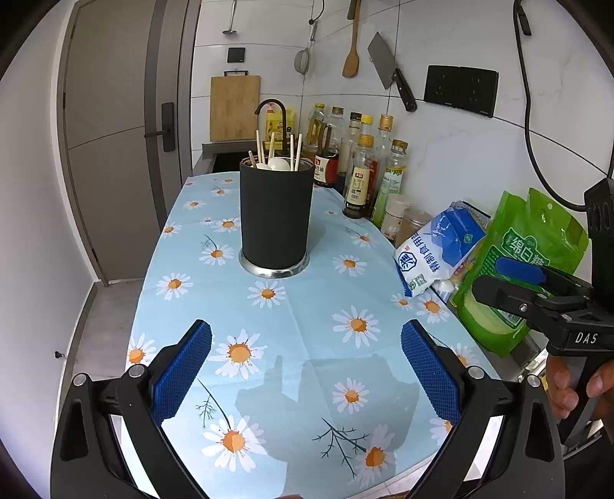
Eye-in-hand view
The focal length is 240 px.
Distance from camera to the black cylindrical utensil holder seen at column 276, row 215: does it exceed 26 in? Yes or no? No
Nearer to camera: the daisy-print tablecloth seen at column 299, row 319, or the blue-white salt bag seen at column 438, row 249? The daisy-print tablecloth
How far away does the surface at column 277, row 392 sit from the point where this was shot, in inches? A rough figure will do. 9 in
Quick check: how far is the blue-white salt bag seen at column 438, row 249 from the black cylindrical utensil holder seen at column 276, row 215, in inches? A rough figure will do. 11 in
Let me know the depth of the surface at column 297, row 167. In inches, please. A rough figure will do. 14 in
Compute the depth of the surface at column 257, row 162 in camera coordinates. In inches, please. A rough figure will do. 14 in
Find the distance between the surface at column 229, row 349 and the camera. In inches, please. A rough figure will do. 10 in
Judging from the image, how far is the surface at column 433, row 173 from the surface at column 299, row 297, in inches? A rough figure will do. 14 in
